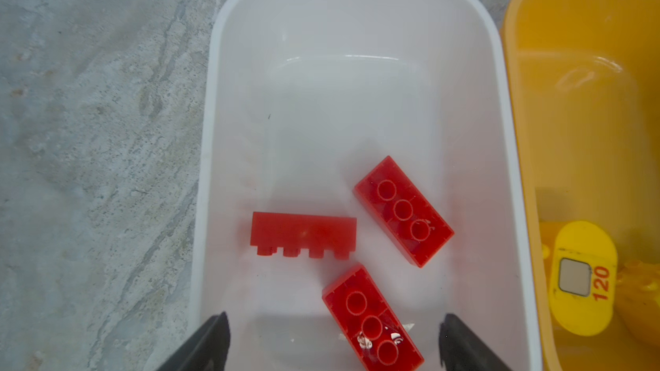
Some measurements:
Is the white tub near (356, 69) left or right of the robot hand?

Right.

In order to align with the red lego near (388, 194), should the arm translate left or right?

Right.

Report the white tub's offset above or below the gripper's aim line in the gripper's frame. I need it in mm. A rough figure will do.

Up by 64 millimeters.

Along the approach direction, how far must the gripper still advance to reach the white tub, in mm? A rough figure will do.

163 millimeters.

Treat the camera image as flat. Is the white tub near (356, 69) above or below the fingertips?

Above.

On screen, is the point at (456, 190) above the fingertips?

Yes.

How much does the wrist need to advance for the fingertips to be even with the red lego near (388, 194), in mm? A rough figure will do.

92 millimeters.

